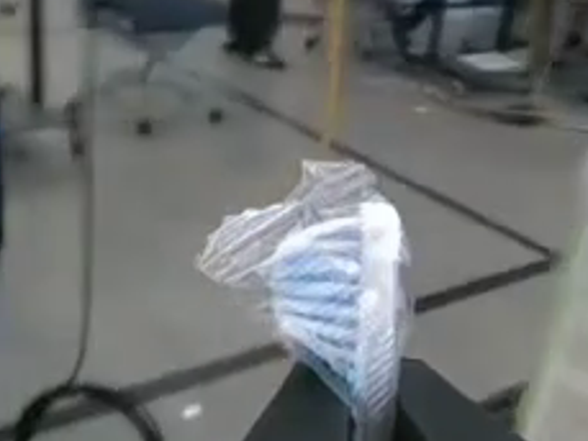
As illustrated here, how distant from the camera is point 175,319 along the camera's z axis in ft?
7.150

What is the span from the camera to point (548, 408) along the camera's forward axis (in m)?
0.354

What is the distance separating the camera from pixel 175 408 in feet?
6.027

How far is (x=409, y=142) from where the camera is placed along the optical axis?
3.729 m

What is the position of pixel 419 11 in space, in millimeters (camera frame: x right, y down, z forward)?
(671, -1116, 4486)

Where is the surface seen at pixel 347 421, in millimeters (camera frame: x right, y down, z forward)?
(6, 21, 86)

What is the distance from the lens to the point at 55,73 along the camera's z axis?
11.261 ft

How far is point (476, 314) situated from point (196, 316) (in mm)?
789

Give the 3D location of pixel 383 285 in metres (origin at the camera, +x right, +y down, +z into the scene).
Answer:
(0.011, 0.008, 0.098)

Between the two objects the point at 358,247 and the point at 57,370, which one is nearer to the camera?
the point at 358,247

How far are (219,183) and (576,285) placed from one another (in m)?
2.781

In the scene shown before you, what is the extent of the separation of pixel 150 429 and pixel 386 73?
3.606 metres

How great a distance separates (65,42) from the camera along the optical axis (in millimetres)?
3472

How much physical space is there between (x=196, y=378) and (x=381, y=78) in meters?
3.043

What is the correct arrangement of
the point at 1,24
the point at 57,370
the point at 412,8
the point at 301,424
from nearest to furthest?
the point at 301,424, the point at 57,370, the point at 1,24, the point at 412,8

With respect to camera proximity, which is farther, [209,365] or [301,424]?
[209,365]

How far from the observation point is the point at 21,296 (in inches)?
87.12

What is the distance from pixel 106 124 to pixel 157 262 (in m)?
1.291

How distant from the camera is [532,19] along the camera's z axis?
171.57 inches

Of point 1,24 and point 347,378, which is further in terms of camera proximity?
point 1,24

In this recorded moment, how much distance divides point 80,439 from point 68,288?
0.673 meters

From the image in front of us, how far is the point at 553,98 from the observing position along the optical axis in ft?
14.803

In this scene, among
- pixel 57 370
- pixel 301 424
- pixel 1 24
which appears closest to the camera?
pixel 301 424
